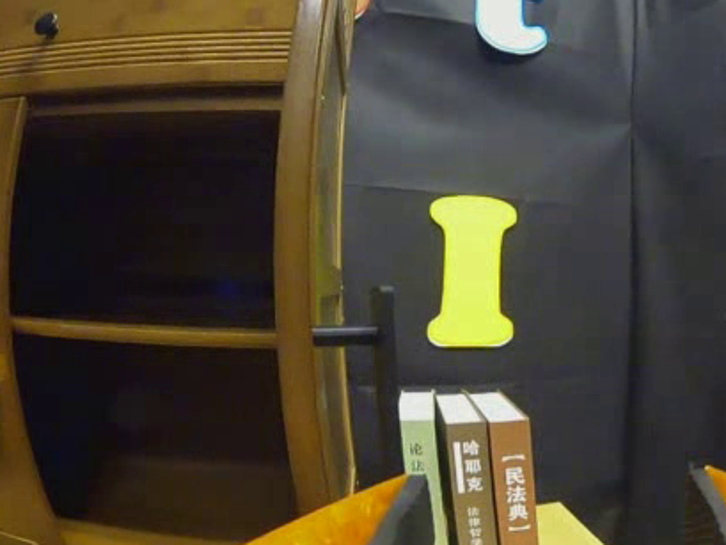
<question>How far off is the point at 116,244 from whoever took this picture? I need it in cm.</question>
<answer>Approximately 80.4cm.</answer>
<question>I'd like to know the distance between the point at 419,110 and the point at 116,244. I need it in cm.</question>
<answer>Roughly 63.3cm in a straight line.</answer>
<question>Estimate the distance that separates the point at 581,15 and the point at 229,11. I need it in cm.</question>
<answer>Just about 97.1cm.</answer>
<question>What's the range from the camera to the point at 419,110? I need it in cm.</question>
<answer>The camera is 106.9cm from the point at 419,110.</answer>
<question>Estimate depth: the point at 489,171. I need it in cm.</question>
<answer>The point at 489,171 sits about 108.1cm away.</answer>
